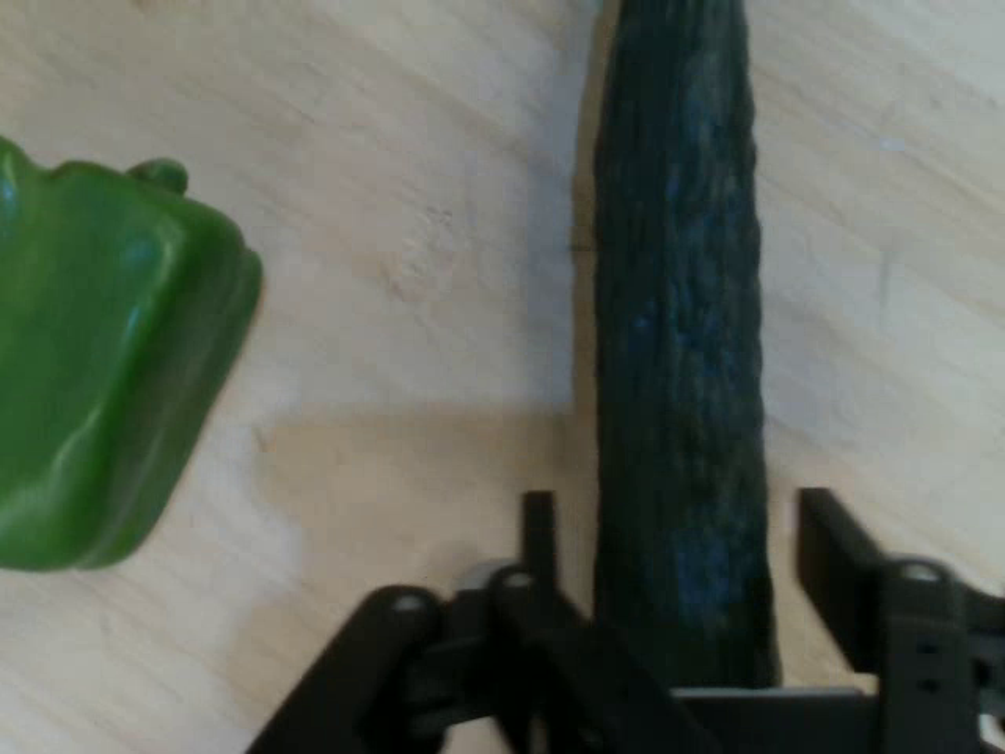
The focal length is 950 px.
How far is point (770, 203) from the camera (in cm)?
22.3
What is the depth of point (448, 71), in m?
0.226
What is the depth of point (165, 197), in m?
0.182
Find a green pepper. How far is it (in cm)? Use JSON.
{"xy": [96, 362], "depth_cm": 17.4}
